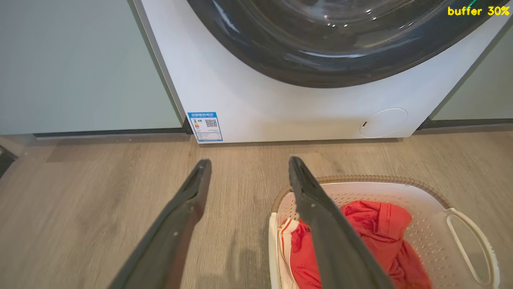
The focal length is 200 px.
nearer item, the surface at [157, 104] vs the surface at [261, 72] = the surface at [261, 72]
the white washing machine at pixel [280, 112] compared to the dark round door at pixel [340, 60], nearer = the dark round door
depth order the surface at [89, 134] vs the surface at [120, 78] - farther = the surface at [89, 134]
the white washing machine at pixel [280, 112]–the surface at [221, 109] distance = 14 cm
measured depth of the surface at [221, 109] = 45 cm
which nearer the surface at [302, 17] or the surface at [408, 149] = the surface at [302, 17]
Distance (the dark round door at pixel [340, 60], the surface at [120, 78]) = 42 cm
